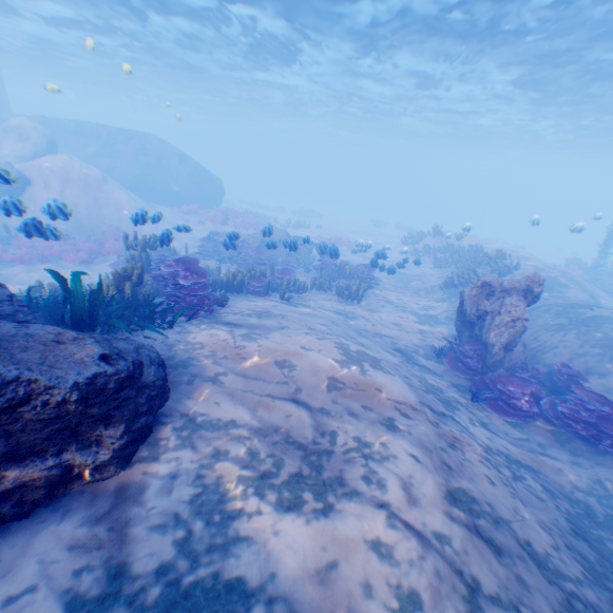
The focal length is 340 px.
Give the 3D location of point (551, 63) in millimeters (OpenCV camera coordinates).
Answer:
(14506, -14394, 19930)

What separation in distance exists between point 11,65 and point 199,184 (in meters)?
32.6

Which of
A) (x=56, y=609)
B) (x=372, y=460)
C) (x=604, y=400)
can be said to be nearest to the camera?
(x=56, y=609)

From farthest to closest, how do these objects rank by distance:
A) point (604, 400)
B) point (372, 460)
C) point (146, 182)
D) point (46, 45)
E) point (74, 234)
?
point (46, 45), point (146, 182), point (74, 234), point (604, 400), point (372, 460)

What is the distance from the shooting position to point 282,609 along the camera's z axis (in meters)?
2.50

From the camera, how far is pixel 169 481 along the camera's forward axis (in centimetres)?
337

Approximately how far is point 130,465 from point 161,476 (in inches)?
14.6

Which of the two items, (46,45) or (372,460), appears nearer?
(372,460)

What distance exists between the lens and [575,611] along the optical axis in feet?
10.8

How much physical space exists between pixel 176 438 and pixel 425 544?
109 inches

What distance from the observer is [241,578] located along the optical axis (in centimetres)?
266

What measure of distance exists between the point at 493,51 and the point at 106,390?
25558 mm

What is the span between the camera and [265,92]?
118ft

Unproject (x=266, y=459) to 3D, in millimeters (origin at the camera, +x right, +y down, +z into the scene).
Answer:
(-442, 1680, 3736)

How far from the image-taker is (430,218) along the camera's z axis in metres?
70.2

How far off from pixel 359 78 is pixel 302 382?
29.9m

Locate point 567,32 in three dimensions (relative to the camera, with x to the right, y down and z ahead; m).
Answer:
(12.56, -13.23, 16.19)

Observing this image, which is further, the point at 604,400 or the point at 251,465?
the point at 604,400

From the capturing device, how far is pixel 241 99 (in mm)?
41279

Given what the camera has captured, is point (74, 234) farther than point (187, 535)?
Yes

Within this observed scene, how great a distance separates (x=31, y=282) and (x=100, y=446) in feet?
38.9

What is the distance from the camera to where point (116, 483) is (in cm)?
329

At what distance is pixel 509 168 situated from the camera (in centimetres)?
7860
